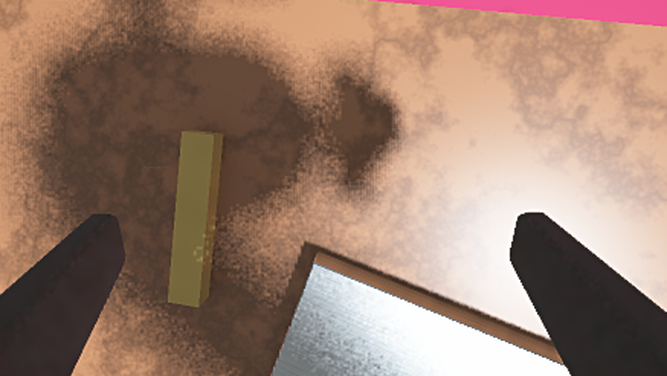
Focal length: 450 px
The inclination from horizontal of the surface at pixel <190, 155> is 0°.
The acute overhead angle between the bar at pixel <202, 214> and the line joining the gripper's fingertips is 84°.
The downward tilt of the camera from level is 80°.
